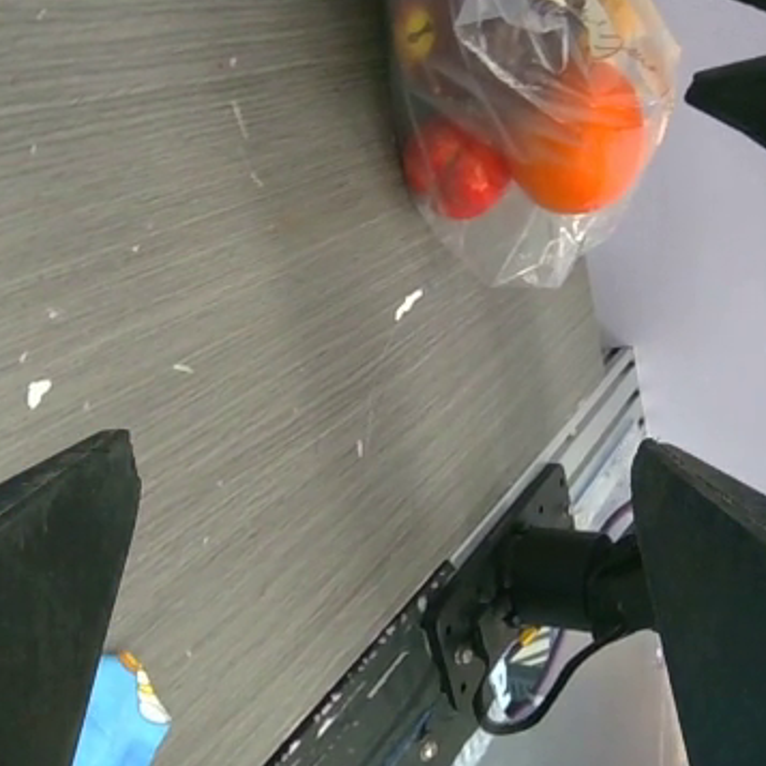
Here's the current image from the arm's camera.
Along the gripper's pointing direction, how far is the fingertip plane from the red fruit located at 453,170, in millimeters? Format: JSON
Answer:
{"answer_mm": 274}
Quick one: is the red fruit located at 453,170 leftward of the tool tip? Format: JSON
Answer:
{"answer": false}
